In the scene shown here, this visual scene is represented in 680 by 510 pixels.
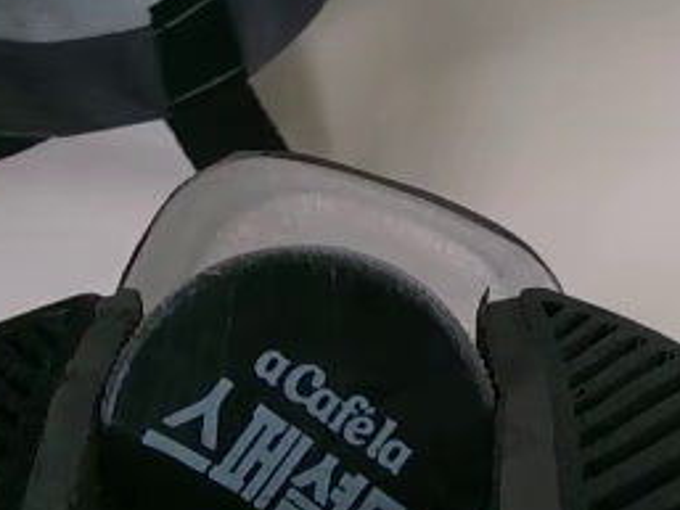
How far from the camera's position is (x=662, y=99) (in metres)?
0.342

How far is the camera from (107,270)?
337 mm

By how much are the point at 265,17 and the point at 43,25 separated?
0.067 meters

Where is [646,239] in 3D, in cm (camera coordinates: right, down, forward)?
(10.1, -0.5, 33.8)

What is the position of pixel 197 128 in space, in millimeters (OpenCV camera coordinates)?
(-42, -37, 309)

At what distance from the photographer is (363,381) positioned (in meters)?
0.094

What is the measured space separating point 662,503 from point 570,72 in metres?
0.279

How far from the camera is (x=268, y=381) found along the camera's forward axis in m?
0.094

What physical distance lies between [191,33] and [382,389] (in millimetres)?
232

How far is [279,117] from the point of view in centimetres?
34.1

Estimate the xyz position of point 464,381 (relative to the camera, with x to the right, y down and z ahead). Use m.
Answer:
(0.011, 0.012, 0.094)

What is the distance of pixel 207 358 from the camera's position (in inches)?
3.74

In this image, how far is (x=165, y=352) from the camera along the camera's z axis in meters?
0.095

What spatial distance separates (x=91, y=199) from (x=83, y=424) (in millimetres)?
254

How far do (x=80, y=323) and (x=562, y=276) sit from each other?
248 mm

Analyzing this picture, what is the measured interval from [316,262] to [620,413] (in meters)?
0.031

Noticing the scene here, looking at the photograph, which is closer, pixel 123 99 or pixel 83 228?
pixel 123 99

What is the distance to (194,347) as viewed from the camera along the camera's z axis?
9.5 cm

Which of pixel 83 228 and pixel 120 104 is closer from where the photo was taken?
pixel 120 104

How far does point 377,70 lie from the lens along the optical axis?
343 mm
